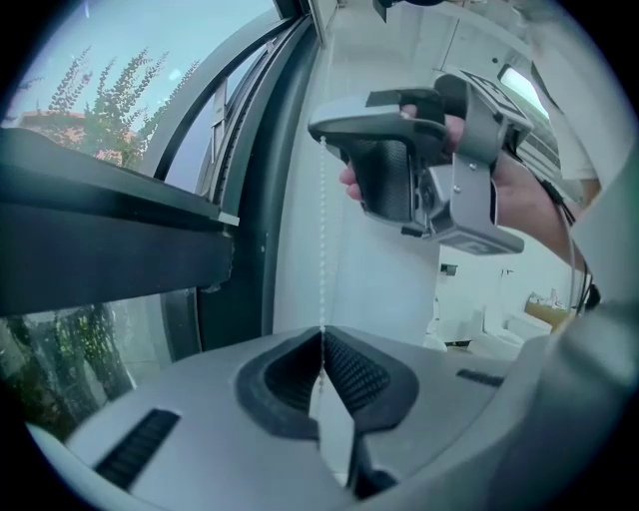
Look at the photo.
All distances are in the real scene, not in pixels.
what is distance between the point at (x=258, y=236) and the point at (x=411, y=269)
0.208 m
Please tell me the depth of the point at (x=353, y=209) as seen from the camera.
0.199 m
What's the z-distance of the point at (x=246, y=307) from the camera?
0.188 m
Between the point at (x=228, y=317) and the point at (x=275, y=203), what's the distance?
0.181 m
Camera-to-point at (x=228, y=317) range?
0.194 m
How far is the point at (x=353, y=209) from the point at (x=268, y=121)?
0.198 m
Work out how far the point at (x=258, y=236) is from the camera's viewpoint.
0.185 m
